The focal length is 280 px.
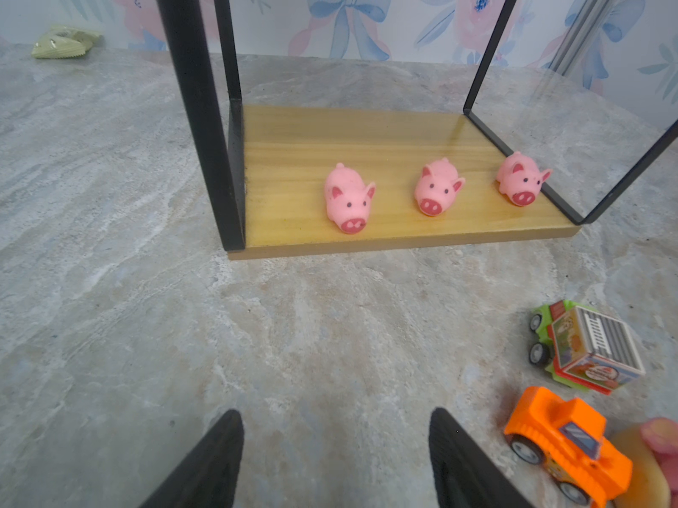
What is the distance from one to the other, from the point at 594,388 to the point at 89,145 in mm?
395

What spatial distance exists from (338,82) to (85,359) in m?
0.410

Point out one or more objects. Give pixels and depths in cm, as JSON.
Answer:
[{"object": "orange car", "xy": [566, 443], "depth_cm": 12.3}, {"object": "tabletop", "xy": [112, 307], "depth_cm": 15.9}]

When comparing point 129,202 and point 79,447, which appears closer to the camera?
point 79,447

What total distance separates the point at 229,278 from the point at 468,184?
22.1 centimetres

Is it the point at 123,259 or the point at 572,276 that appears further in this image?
the point at 572,276

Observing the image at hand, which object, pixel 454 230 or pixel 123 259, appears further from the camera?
pixel 454 230

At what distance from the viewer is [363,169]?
0.846 feet

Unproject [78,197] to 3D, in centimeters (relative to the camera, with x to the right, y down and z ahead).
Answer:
(-19.0, -3.9, 20.8)

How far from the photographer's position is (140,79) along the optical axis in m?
0.340

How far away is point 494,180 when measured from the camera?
0.907 ft

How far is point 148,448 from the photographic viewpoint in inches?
4.76

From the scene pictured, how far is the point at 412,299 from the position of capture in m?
0.188

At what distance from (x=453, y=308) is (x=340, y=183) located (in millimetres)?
107

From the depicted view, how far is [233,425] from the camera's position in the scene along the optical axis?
0.275 feet

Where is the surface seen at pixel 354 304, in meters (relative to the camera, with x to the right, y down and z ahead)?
(0.010, 0.030, 0.180)

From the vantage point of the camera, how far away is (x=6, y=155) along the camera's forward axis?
227 millimetres

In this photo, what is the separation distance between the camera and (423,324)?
17.8cm
